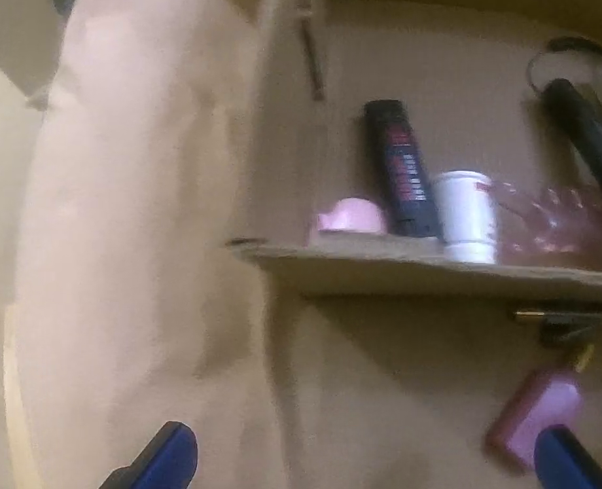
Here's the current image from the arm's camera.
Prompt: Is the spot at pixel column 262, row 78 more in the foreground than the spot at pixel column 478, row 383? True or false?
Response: True

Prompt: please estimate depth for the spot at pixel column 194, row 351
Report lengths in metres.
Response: 0.16

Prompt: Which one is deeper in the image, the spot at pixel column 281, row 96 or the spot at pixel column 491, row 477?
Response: spot at pixel column 491, row 477

